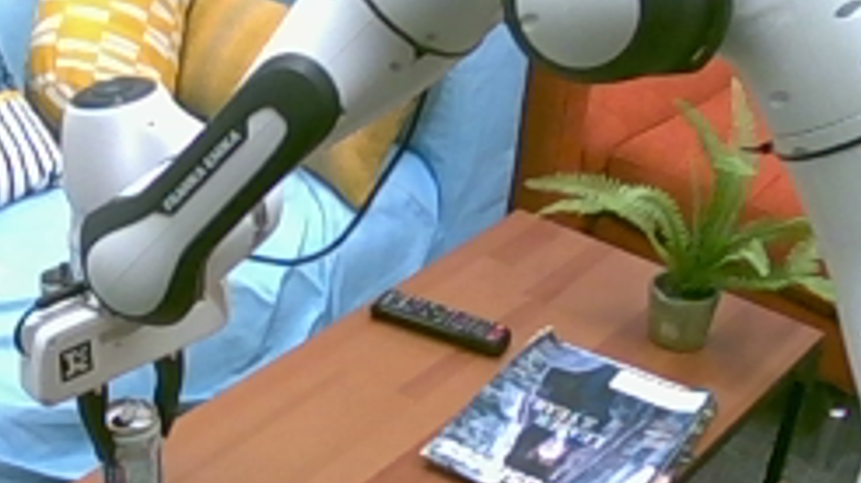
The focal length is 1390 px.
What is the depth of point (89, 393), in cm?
117.9
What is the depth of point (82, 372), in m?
1.152
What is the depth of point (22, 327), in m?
1.108
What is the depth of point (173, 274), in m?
0.966
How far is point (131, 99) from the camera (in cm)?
103.9
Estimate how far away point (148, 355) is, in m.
1.194
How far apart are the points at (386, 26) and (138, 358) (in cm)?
42.8
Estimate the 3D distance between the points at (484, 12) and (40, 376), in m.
0.478
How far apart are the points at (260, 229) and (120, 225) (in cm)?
12.6
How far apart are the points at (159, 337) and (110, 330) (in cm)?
5.3
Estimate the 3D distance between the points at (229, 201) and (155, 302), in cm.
10.0
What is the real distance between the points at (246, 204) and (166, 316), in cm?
11.5
